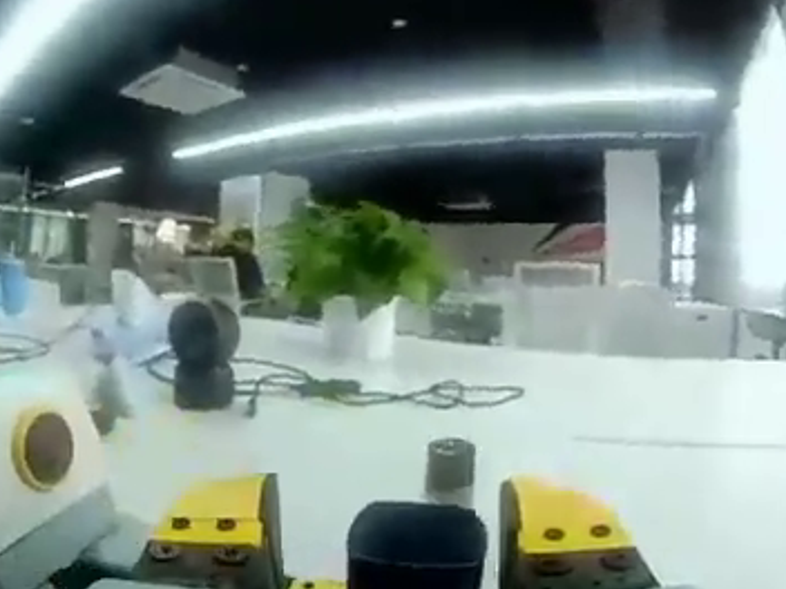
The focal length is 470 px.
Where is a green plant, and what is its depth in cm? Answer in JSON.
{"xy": [365, 253], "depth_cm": 86.2}
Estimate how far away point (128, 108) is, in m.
3.80
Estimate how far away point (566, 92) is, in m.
3.54
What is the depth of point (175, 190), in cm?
470.9
